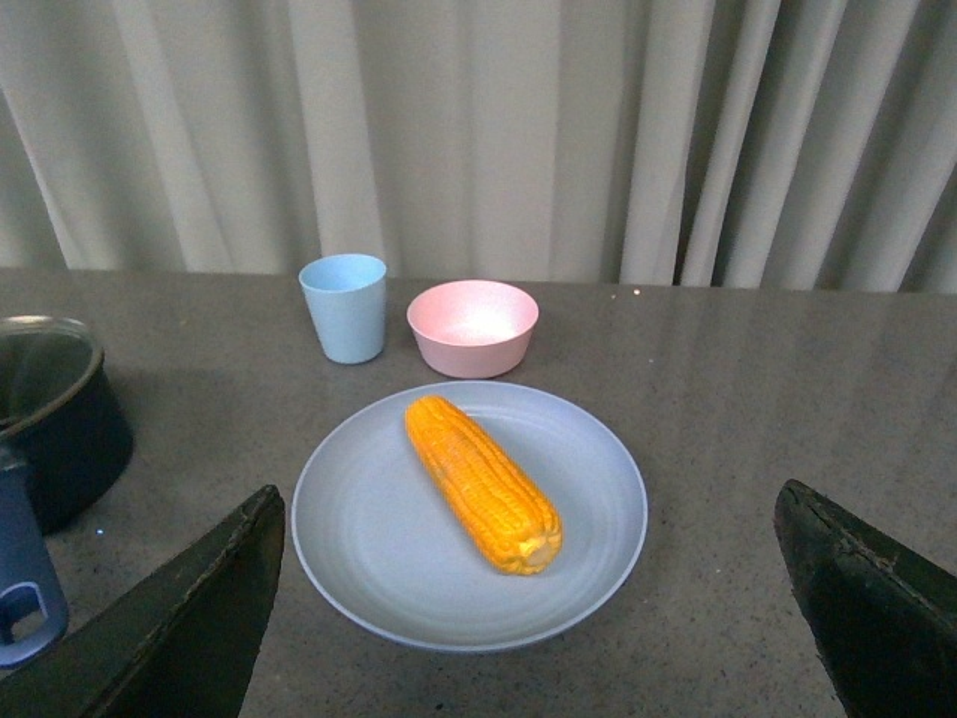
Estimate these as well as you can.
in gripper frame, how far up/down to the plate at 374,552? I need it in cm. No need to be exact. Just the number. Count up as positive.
-22
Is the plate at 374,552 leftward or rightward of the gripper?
left
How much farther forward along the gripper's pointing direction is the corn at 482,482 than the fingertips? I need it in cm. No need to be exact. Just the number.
20
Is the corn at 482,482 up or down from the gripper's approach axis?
down
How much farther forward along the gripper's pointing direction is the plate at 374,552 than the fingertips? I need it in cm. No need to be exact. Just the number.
19
